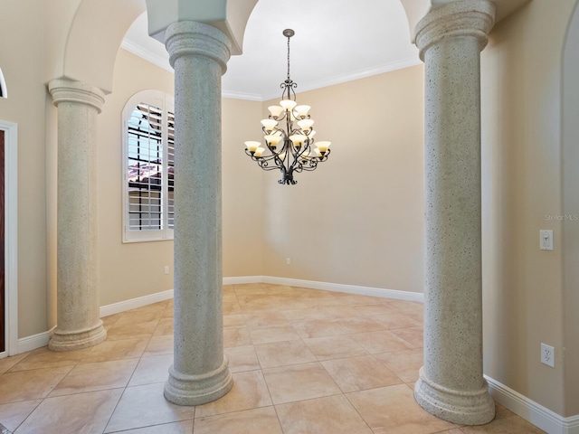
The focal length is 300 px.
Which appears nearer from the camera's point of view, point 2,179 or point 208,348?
point 208,348

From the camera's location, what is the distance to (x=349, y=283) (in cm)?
504

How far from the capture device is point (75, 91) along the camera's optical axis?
2973 millimetres

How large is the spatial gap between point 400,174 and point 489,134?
2503 millimetres

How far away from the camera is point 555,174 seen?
1749 mm

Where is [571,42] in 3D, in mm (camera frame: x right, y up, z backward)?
(1597, 987, -1711)

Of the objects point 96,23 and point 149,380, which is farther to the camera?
point 96,23

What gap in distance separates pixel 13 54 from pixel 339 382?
413 cm

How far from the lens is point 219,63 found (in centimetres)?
218

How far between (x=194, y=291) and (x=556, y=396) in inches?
89.7

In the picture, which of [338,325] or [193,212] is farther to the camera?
[338,325]

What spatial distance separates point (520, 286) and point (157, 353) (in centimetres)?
301

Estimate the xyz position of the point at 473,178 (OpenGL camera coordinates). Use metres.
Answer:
(1.17, 0.24, -1.91)

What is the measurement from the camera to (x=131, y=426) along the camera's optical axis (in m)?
1.85

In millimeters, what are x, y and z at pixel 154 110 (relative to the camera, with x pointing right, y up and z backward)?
(-2022, 1589, -4512)

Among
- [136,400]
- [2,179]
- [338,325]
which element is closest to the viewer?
[136,400]

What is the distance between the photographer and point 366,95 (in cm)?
489

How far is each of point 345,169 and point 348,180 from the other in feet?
0.64

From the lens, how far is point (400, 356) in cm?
279

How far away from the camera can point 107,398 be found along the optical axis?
84.3 inches

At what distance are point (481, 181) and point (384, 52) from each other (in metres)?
3.02

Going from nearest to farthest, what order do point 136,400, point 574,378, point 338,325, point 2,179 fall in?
point 574,378, point 136,400, point 2,179, point 338,325

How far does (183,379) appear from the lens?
2061 millimetres
